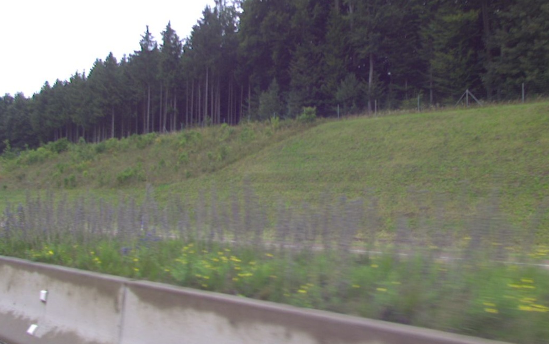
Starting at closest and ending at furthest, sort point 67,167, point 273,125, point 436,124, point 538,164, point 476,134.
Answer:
point 538,164 → point 476,134 → point 436,124 → point 273,125 → point 67,167

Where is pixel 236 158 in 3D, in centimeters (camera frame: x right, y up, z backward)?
(-389, 133, -5424)

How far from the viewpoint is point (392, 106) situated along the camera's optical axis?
59737 mm

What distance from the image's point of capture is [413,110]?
186 feet

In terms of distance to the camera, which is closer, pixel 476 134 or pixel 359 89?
pixel 476 134

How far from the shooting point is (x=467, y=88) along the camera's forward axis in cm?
5184

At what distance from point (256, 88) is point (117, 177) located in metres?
27.0

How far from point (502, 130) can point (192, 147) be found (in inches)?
1614

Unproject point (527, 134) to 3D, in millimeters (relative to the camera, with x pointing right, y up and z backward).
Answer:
(17259, 2460, -35559)

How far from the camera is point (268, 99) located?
72.7 metres

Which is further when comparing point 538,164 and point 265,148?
point 265,148

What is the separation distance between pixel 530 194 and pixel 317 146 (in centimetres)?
2428

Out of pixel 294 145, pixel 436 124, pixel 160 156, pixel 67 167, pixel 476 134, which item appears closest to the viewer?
pixel 476 134

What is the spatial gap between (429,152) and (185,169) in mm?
28420

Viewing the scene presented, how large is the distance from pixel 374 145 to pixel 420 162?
287 inches

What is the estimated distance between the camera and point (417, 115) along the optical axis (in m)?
50.7

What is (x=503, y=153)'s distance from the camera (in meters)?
33.8

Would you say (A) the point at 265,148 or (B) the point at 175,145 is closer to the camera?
(A) the point at 265,148

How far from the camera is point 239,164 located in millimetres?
52580

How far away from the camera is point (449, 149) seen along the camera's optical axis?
3748 cm

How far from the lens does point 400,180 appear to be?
3495 cm

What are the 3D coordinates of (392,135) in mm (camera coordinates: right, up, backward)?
(10173, 3033, -45024)

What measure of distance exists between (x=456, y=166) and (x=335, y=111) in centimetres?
3044
